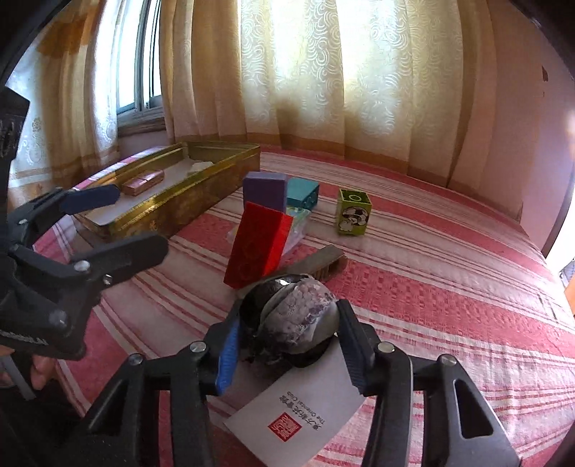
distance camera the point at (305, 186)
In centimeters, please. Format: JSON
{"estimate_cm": 26.1}
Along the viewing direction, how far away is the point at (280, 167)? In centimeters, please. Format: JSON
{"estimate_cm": 40.7}
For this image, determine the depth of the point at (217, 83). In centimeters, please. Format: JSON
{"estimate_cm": 43.6}
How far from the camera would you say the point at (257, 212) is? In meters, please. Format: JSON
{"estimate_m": 0.148}
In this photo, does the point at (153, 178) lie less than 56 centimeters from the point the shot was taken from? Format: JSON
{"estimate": true}
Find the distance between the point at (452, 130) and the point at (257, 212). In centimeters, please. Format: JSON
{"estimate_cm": 47.0}
